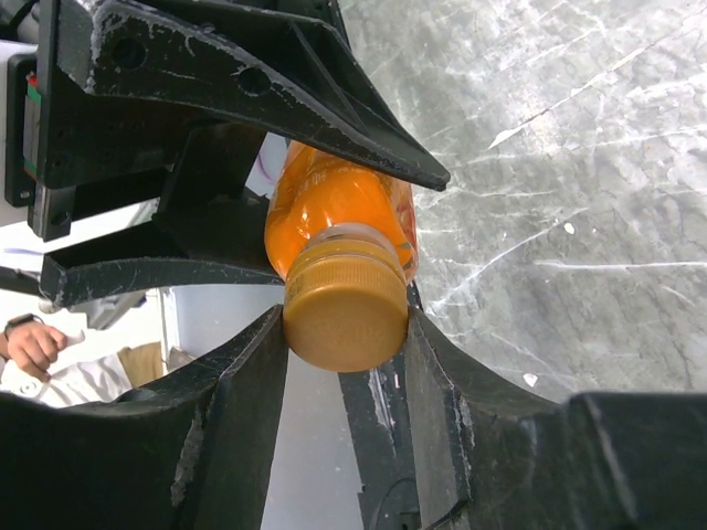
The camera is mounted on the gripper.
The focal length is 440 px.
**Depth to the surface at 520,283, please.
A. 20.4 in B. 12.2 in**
B

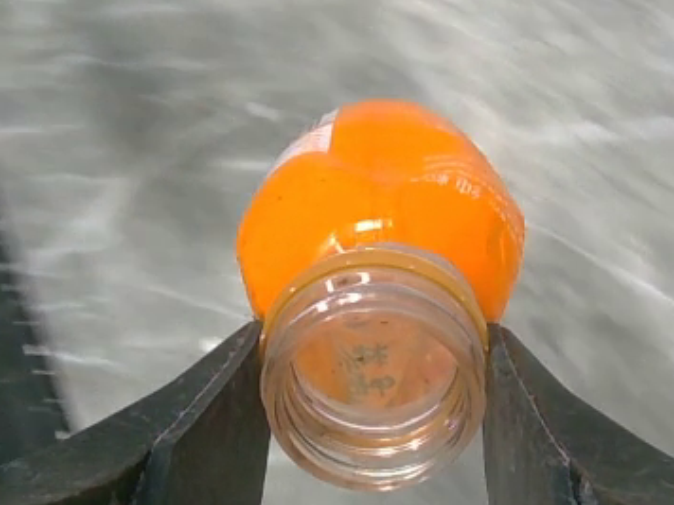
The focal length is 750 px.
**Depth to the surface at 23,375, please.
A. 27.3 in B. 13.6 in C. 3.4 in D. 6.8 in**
B

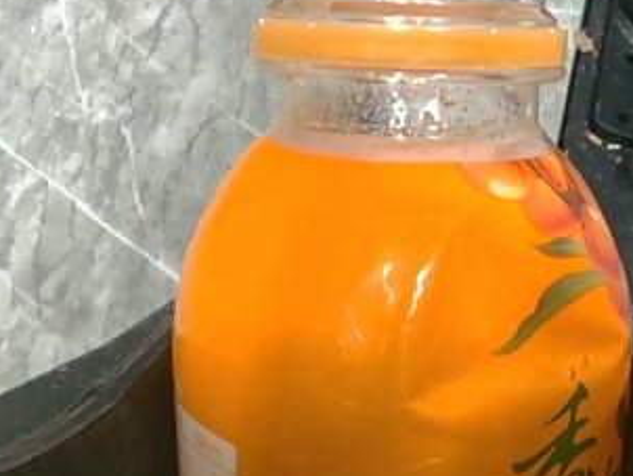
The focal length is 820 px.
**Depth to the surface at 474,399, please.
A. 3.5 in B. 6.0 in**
A

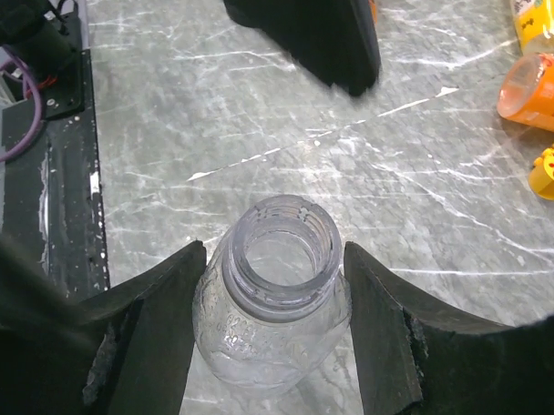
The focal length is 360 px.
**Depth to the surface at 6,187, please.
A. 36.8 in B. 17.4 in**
B

